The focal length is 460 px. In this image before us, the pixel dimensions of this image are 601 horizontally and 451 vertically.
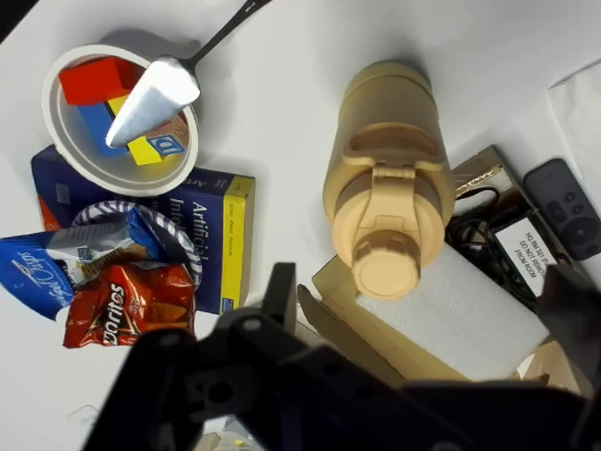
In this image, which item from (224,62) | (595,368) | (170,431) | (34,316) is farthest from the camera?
(34,316)

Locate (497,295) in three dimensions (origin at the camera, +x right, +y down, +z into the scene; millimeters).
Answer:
(230, 82, 522)

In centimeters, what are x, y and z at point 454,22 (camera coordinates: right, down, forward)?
(14.0, -18.5, 41.2)

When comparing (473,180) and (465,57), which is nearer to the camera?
(465,57)

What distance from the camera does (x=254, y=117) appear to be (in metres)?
0.494

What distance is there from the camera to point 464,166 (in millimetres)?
478

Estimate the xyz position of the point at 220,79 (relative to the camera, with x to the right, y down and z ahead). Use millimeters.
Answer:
(-81, -149, 476)

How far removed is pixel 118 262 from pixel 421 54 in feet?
1.244

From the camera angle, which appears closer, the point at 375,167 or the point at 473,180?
the point at 375,167

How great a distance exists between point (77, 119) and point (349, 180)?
338 millimetres

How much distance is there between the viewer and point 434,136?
29.3cm

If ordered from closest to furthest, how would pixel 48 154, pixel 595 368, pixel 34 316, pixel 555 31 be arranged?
pixel 595 368, pixel 555 31, pixel 48 154, pixel 34 316

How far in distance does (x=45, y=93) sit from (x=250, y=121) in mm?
194

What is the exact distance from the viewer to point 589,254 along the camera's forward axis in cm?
51.7

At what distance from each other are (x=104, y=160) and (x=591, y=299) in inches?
19.02

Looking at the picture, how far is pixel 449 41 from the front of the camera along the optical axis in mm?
421

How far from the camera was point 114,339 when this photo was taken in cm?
52.5

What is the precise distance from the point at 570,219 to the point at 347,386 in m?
0.506

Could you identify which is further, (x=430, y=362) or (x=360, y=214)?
(x=430, y=362)

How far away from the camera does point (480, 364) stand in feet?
1.807

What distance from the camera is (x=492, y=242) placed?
0.484 meters

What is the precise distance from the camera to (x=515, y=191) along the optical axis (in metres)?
0.479

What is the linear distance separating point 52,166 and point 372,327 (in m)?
0.399
